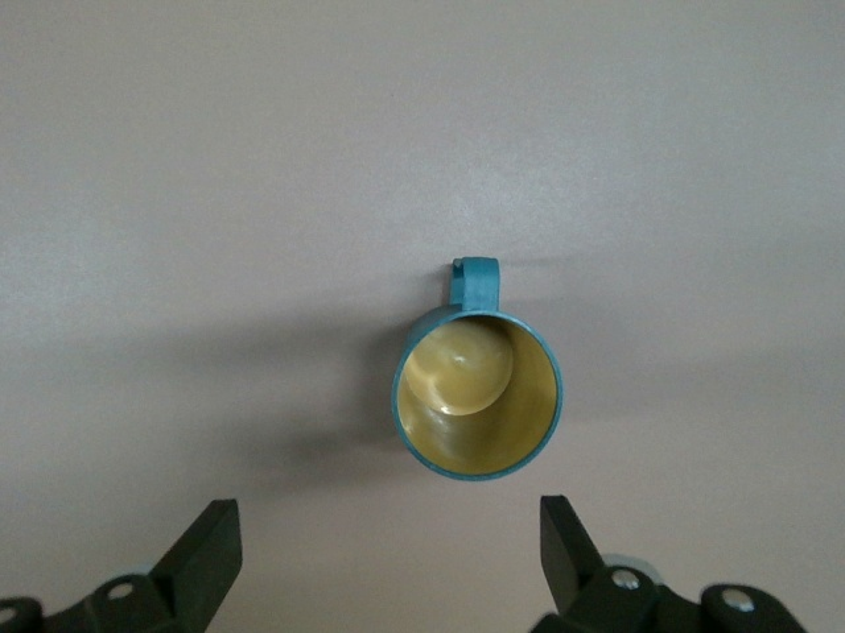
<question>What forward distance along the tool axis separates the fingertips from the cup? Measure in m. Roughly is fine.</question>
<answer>0.16 m</answer>
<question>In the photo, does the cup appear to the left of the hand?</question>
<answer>nope</answer>
